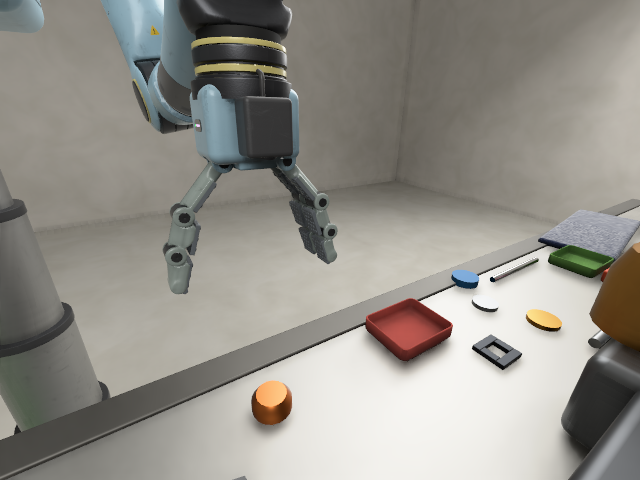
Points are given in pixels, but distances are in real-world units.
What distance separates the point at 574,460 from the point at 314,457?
268mm

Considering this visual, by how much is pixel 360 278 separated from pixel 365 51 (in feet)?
11.470

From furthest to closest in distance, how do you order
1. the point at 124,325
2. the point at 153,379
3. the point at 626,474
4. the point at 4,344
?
the point at 124,325 → the point at 153,379 → the point at 4,344 → the point at 626,474

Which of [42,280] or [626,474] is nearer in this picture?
[626,474]

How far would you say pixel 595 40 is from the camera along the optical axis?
2881 mm

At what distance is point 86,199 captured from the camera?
3.154 m

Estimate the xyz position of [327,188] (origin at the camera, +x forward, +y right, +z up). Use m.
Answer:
(4.701, 0.115, 0.789)

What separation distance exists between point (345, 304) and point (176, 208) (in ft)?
6.085

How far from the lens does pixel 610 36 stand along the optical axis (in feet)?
9.161

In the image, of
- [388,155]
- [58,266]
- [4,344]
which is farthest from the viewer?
[388,155]

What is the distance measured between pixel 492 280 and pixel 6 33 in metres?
3.868

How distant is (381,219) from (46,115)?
11.116 ft

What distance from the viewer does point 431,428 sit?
34.6 centimetres

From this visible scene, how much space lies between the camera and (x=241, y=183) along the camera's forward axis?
3959 mm

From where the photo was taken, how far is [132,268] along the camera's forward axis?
2.391 metres

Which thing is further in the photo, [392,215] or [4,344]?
[392,215]

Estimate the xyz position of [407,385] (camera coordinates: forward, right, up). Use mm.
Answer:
(399, 114, -189)

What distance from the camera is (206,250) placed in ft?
8.873

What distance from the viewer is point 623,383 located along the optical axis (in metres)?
0.284

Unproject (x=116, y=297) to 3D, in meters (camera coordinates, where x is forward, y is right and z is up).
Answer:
(2.032, -1.347, -0.381)

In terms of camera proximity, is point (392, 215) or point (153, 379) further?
point (392, 215)

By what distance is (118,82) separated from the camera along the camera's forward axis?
2.967m

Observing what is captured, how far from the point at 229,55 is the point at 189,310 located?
6.460 ft
